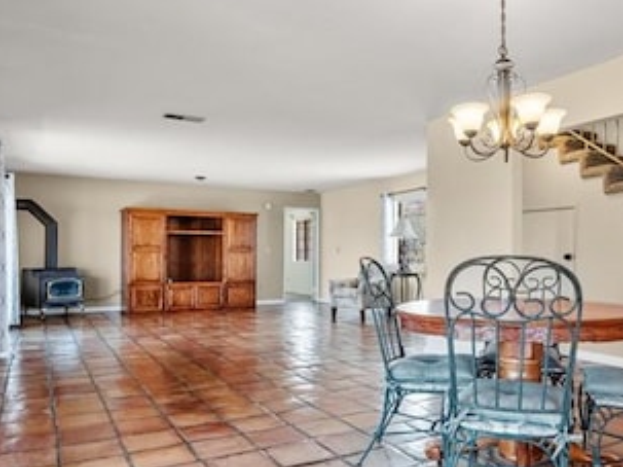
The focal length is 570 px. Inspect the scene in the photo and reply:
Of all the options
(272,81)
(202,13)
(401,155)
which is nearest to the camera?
(202,13)

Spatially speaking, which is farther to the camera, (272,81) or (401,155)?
(401,155)

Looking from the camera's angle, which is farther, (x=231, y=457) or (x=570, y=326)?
(x=231, y=457)

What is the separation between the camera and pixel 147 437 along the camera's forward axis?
10.3 feet

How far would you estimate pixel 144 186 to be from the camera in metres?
10.6

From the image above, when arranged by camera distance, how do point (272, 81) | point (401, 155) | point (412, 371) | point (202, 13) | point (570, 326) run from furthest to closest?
point (401, 155)
point (272, 81)
point (202, 13)
point (412, 371)
point (570, 326)

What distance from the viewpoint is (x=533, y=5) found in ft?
9.97

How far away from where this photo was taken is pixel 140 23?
11.7 feet

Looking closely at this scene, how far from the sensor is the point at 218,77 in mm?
4542

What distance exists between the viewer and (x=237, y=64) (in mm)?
4234

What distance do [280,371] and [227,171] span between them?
5.04 meters

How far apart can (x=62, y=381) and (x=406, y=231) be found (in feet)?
17.5

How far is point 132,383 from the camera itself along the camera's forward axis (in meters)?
4.43

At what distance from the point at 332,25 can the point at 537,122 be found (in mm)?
1391

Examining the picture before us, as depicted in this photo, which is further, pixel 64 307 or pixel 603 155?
pixel 64 307

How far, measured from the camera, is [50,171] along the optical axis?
966 centimetres

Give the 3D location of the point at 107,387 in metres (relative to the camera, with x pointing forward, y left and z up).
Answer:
(4.32, 1.46, -1.14)

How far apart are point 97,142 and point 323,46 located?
427 cm

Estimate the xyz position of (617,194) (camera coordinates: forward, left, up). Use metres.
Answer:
(5.27, -3.01, 0.38)

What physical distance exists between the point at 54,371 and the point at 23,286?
17.4 feet

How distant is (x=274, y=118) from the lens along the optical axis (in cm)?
579

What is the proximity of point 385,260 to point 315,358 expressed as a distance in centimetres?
482

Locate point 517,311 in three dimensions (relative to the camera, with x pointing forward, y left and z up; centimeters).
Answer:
(195, -74, -28)
